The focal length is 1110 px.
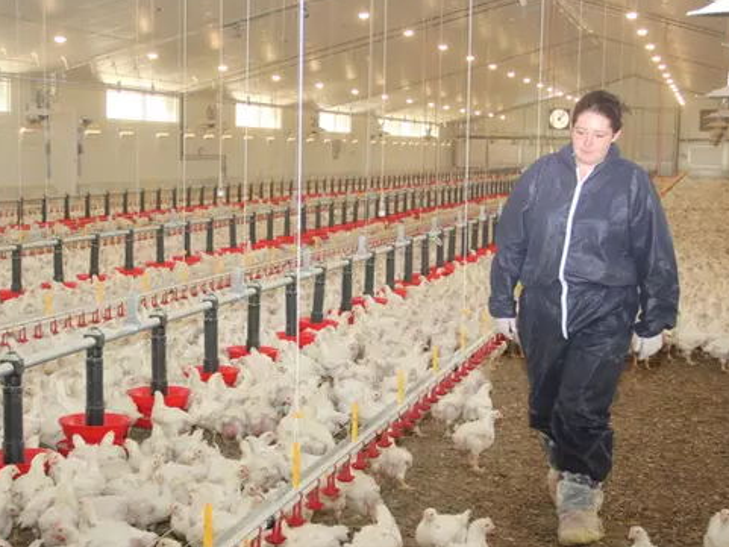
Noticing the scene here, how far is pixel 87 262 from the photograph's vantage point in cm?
1393

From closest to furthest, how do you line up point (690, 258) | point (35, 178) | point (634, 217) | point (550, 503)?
point (634, 217) < point (550, 503) < point (690, 258) < point (35, 178)

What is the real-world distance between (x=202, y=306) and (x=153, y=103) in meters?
19.7

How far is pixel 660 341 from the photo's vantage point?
16.2 ft

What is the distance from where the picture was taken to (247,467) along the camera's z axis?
17.9 feet

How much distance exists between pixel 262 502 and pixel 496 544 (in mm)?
1080

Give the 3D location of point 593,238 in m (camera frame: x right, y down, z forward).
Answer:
(0.97, -0.15, 4.72)

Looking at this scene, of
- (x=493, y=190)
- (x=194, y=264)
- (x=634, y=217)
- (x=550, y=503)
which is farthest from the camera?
(x=493, y=190)

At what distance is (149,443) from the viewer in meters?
6.05

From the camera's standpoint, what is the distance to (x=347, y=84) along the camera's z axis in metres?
32.9

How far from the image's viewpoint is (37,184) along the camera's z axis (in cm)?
2375

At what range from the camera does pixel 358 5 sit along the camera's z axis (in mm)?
20853

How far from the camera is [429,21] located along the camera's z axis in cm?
2450

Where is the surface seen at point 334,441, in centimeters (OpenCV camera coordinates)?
(-17, 94, 619)

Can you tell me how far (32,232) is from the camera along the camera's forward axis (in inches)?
644

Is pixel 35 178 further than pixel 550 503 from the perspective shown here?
Yes

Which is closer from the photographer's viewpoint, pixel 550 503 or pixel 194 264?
pixel 550 503

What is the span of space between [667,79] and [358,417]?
1724 inches

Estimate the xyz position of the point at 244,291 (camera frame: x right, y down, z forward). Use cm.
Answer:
(-94, 14, 869)

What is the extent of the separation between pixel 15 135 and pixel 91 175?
3.44m

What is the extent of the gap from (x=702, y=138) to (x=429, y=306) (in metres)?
52.4

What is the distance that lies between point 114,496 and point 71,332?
4.30 m

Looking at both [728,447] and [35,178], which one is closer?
[728,447]
